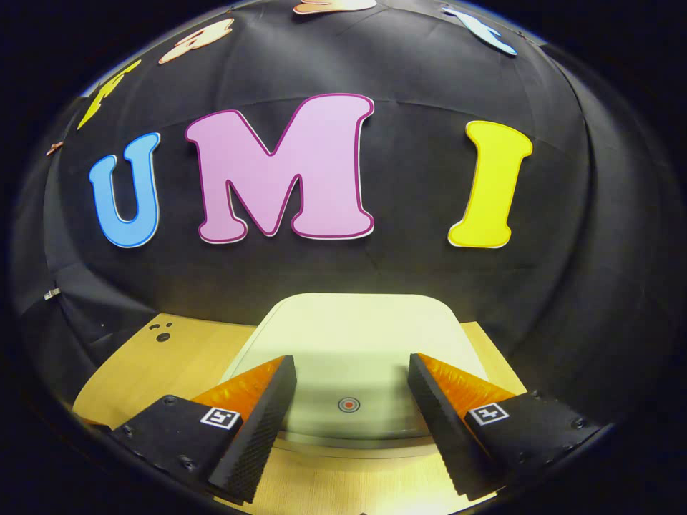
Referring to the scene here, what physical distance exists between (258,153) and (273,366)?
364mm

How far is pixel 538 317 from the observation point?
48.7 centimetres

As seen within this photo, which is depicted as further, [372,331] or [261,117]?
[261,117]

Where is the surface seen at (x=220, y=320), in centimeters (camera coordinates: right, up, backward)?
(-36.3, -20.6, -58.9)

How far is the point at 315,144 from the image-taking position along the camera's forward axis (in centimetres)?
33.2

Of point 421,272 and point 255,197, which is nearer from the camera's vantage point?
point 255,197

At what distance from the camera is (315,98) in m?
0.29

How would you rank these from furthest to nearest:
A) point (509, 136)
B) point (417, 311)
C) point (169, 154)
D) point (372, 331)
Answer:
point (169, 154) → point (509, 136) → point (417, 311) → point (372, 331)

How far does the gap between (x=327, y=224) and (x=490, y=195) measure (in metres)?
0.32

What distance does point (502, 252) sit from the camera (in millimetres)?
422

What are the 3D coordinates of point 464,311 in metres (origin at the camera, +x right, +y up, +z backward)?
(0.311, -0.156, -0.520)

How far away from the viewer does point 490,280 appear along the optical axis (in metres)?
0.46

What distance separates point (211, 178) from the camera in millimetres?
356

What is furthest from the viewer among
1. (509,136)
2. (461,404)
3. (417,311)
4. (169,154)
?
(169,154)

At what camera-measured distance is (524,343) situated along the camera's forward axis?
0.52 meters

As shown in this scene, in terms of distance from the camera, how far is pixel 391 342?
0.19 metres

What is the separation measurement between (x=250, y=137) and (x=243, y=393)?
1.322 ft

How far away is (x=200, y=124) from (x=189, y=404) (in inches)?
18.55

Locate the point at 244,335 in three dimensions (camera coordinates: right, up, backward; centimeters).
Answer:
(-28.8, -25.2, -58.9)

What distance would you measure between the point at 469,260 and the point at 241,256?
47.4 centimetres

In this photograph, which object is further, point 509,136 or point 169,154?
point 169,154

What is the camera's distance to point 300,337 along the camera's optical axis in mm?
199

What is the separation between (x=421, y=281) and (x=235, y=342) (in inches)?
20.55
